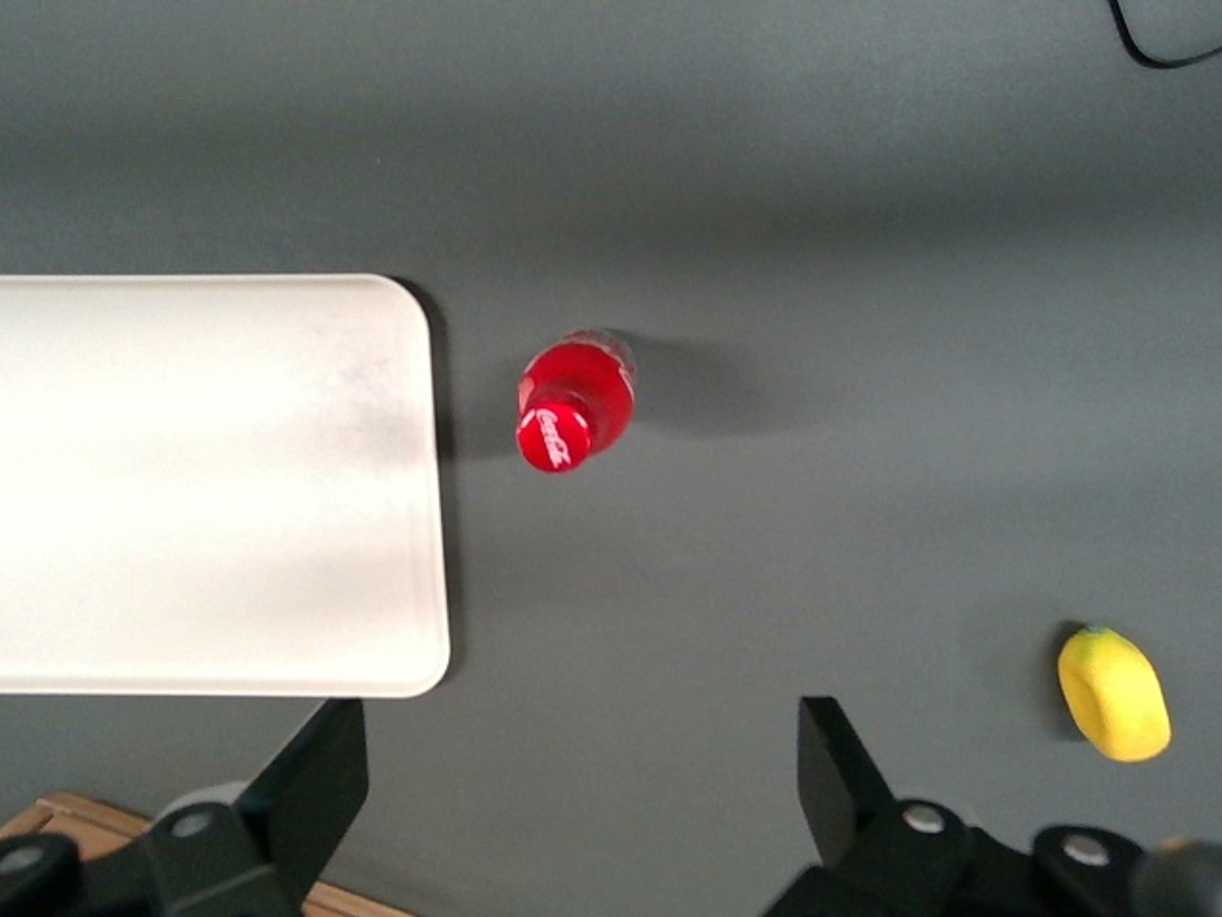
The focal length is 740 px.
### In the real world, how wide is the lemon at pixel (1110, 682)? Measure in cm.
about 5.1 cm

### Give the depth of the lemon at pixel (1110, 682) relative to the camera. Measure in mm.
about 431 mm

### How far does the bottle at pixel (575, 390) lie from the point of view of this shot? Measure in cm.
about 27.5 cm

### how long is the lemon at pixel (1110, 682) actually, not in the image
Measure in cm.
about 8.1 cm

